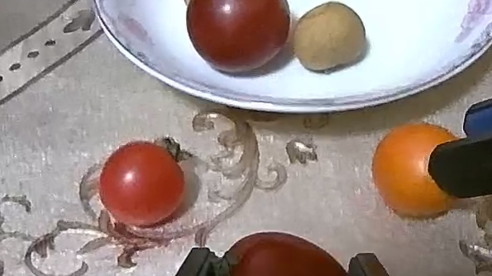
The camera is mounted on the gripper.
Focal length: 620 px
Input: Shifting my gaze from the dark red tomato near (237,16) to the red cherry tomato near (142,183) in this shot, do my eyes move left or right?
Output: Left.
Input: If the red cherry tomato near (142,183) were pushed directly away from the dark red tomato near (237,16), would it move to the left or right in the image?
Output: Left.
Input: Scrolling through this picture from its lower end, which of the dark red tomato near (237,16) or the red cherry tomato near (142,183) do you come across first?
Output: The red cherry tomato.
